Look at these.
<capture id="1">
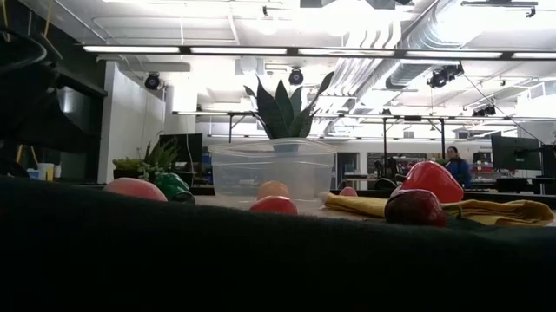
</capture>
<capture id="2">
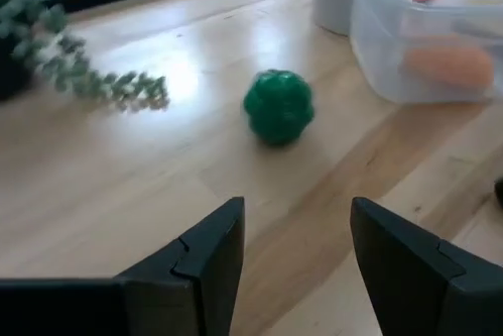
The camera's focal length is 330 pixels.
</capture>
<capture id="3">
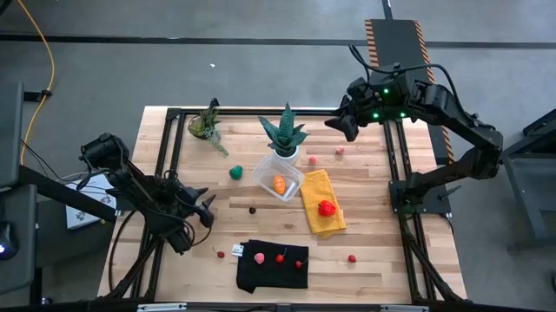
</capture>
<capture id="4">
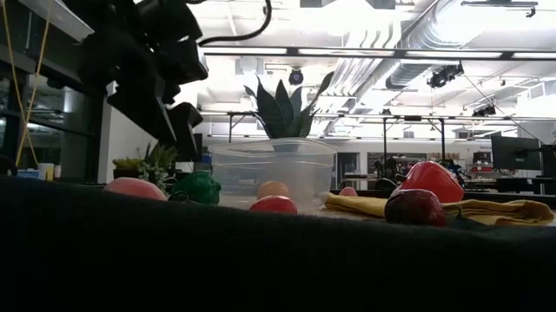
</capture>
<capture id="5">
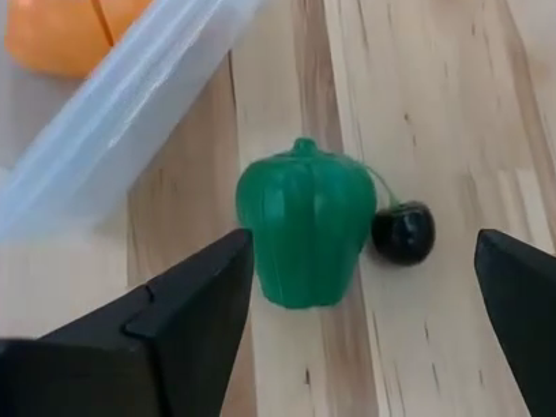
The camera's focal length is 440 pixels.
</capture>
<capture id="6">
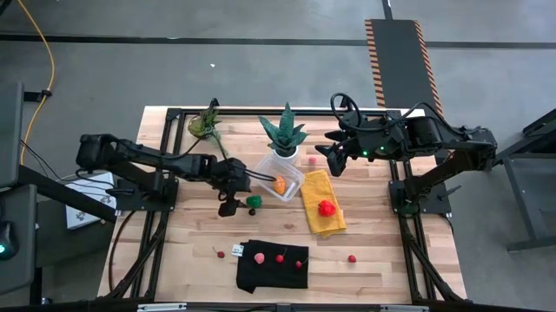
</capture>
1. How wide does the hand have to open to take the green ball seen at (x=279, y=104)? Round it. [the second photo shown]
4cm
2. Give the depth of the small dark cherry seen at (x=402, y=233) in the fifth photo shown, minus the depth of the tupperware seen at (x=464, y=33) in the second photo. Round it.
-4cm
